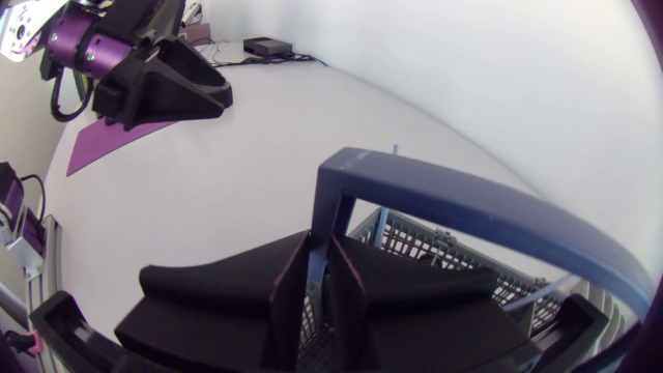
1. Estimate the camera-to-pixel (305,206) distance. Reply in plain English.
The distance from the camera to pixel (305,206) is 32.4 centimetres.
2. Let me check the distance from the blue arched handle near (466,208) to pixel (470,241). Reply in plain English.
Going straight from the blue arched handle near (466,208) to pixel (470,241) covers 30.3 centimetres.
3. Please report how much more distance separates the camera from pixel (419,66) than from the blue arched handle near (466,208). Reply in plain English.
The depth of pixel (419,66) exceeds that of the blue arched handle near (466,208) by 50.1 centimetres.
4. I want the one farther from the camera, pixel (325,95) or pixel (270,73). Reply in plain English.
Measured from the camera, the farther of pixel (325,95) and pixel (270,73) is pixel (270,73).
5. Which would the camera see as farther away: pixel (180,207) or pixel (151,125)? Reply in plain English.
Comparing how far pixel (180,207) and pixel (151,125) are from the camera, the farther is pixel (151,125).
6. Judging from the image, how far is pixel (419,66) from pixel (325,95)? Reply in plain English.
The segment joining pixel (419,66) and pixel (325,95) has a length of 27.7 centimetres.
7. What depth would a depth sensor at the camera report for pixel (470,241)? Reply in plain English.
The depth of pixel (470,241) is 29.5 centimetres.
